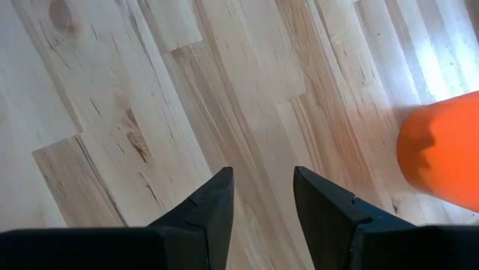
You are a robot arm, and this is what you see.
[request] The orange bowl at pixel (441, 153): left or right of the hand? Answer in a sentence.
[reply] For alignment with the orange bowl at pixel (441, 153), the direction of travel is right.
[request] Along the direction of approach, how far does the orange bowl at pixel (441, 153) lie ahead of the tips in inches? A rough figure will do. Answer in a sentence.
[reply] Counting only the direction the gripper points, the orange bowl at pixel (441, 153) is ahead of the jaw tips by 5 inches.
